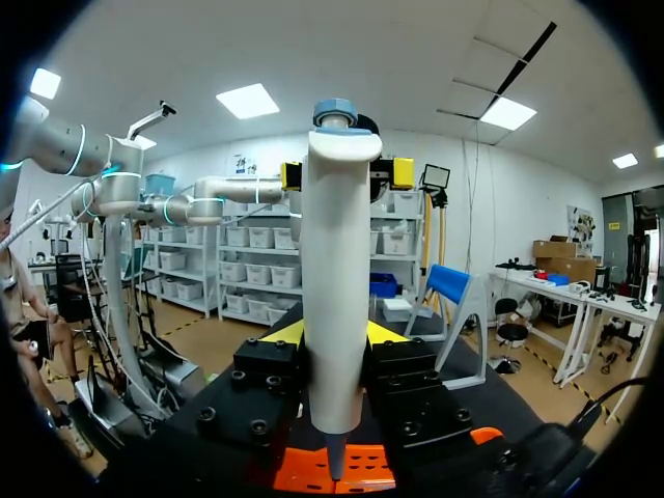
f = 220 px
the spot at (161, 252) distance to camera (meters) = 2.57
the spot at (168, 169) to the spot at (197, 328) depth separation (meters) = 1.08
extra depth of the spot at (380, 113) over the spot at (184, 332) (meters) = 0.43
